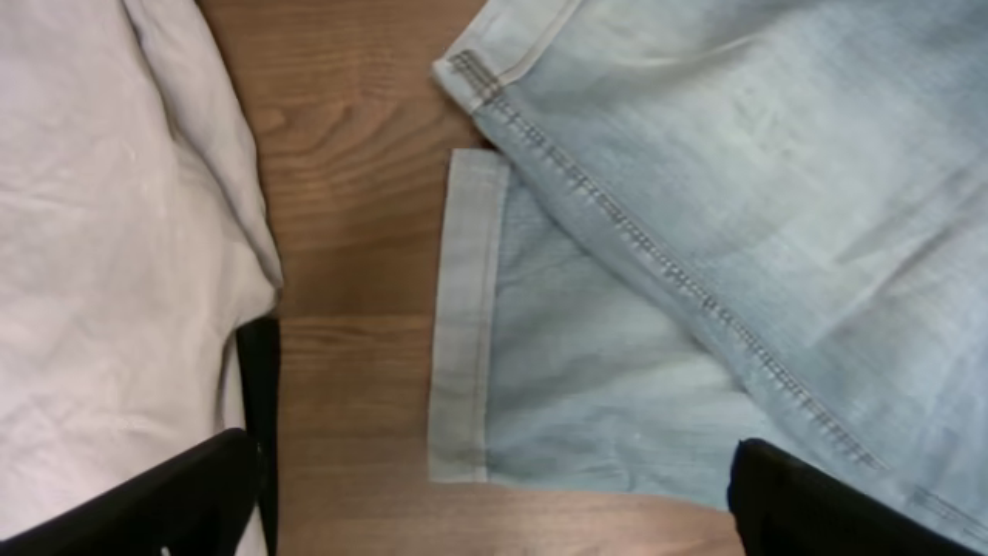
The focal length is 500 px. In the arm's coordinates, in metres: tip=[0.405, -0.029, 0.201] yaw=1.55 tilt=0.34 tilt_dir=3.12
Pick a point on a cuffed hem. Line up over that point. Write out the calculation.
Cuffed hem: at (462, 309)
Where the gripper would land: (494, 296)
Offset right in the image ≈ -0.019 m
Offset up in the image ≈ -0.008 m
Image right, in the arm's axes = (cos(yaw), sin(yaw)) = (cos(1.55), sin(1.55)) = (0.021, 1.000)
Image up, in the arm's axes = (-sin(yaw), cos(yaw)) = (-1.000, 0.021)
Move = offset right × image right + offset up × image up = -0.019 × (0.021, 1.000) + (-0.008) × (-1.000, 0.021) = (0.008, -0.019) m
Goal = tip + move = (0.405, -0.029) + (0.008, -0.019) = (0.413, -0.048) m
Length of the move = √(0.008² + (-0.019)²) = 0.021 m
Already lined up (within 0.02 m)? 0.021 ≥ 0.02, so no
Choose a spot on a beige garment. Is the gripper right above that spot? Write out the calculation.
Beige garment: at (107, 201)
Where the gripper would land: (494, 296)
Offset right in the image ≈ -0.203 m
Offset up in the image ≈ 0.054 m
Image right, in the arm's axes = (cos(yaw), sin(yaw)) = (cos(1.55), sin(1.55)) = (0.021, 1.000)
Image up, in the arm's axes = (-sin(yaw), cos(yaw)) = (-1.000, 0.021)
Move = offset right × image right + offset up × image up = -0.203 × (0.021, 1.000) + 0.054 × (-1.000, 0.021) = (-0.058, -0.202) m
Goal = tip + move = (0.405, -0.029) + (-0.058, -0.202) = (0.347, -0.231) m
Length of the move = √((-0.058)² + (-0.202)²) = 0.210 m
Lined up (within 0.02 m)? 0.210 ≥ 0.02, so no
